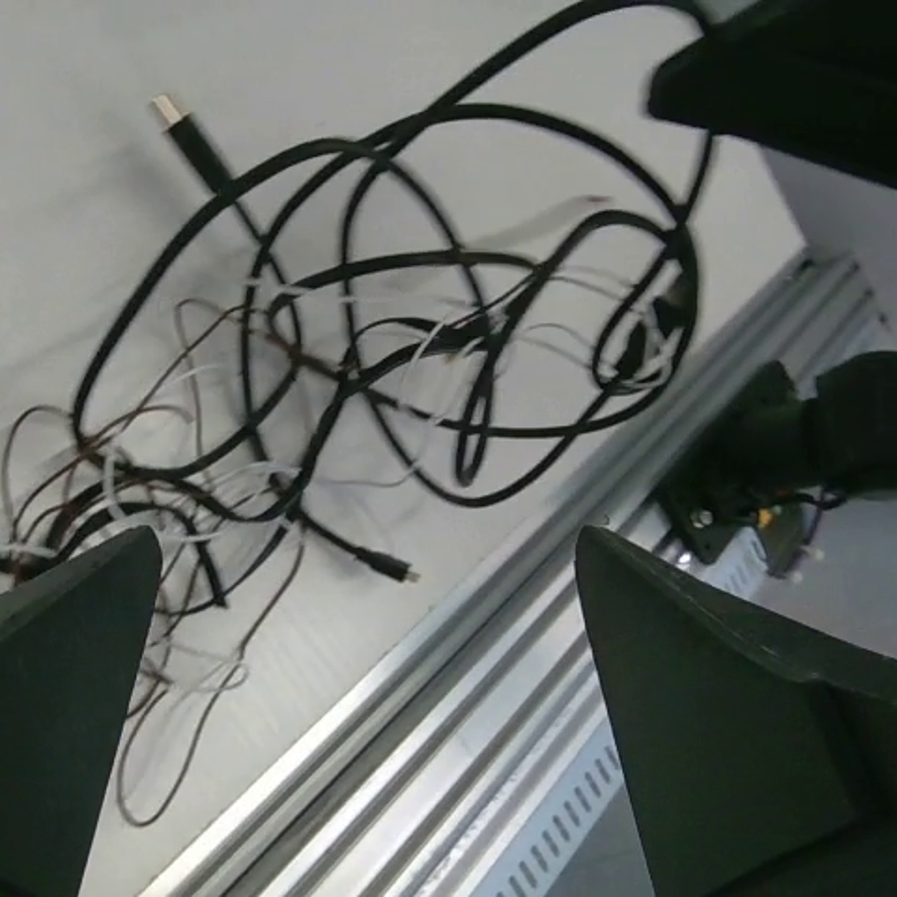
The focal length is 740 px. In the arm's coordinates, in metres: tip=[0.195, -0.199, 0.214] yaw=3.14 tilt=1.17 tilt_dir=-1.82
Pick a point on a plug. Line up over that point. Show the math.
Plug: at (185, 135)
Spot straight below the gripper: (143, 586)
Offset right in the picture ~ -0.003 m
Offset up in the picture ~ 0.200 m
Picture right, in the arm's axes = (cos(yaw), sin(yaw)) = (cos(3.14), sin(3.14)) = (-1.000, 0.002)
Picture up, in the arm's axes = (-sin(yaw), cos(yaw)) = (-0.002, -1.000)
Move = offset right * picture right + offset up * picture up = -0.003 * (-1.000, 0.002) + 0.200 * (-0.002, -1.000) = (0.003, -0.200) m
Goal = tip + move = (0.195, -0.199) + (0.003, -0.200) = (0.198, -0.399) m
Length of the move = sqrt(0.003**2 + (-0.200)**2) = 0.200 m
Lined up before moving (within 0.02 m)? 0.200 >= 0.02, so no
